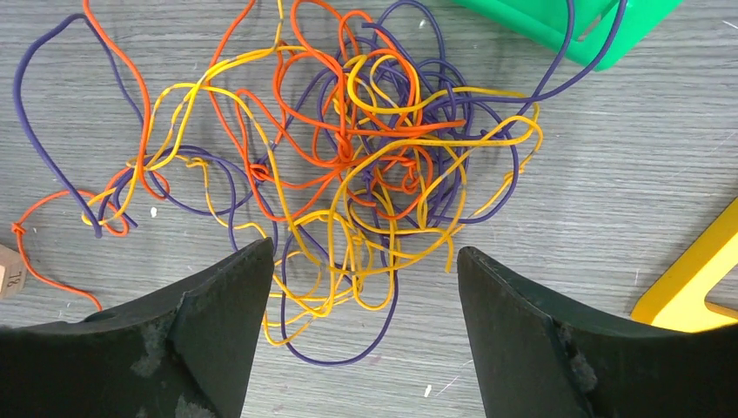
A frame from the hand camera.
Q1. What's the distance from my viewpoint to the spot at pixel (439,143)? Use a full sentence.
A1. The image puts the spot at pixel (439,143) at a depth of 16 cm.

Q2. Roughly how far is the spot at pixel (417,331) from the spot at pixel (519,112) in the actual scene? Use a full sentence.
A2. distance from the spot at pixel (417,331) to the spot at pixel (519,112) is roughly 12 cm

Q3. Need the camera-distance difference: the spot at pixel (417,331) minus the spot at pixel (519,112). Use a full sentence.
A3. Relative to the spot at pixel (519,112), the spot at pixel (417,331) is further back by 4 cm.

Q4. How far off is the spot at pixel (219,345) from whoever took this picture? Use a full sentence.
A4. The range from the camera to the spot at pixel (219,345) is 10 cm.

